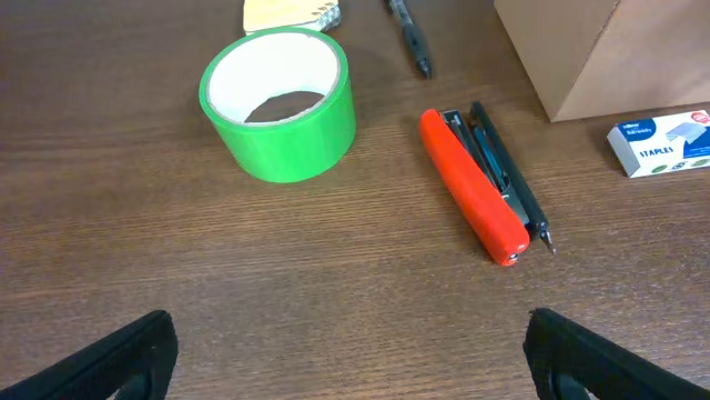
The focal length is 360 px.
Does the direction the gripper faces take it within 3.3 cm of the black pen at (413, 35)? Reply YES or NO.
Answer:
NO
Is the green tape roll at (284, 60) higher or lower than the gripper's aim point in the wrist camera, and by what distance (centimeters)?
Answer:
up by 5.0 cm
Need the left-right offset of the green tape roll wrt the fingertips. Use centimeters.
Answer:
left by 4.9 cm
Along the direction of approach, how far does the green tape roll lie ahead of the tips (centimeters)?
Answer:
19.3 cm
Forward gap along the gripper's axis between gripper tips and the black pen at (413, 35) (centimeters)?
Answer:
24.0 cm
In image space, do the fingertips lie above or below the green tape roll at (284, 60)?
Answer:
below
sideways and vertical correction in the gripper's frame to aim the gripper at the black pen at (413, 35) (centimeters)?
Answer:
right by 4.5 cm; up by 6.5 cm
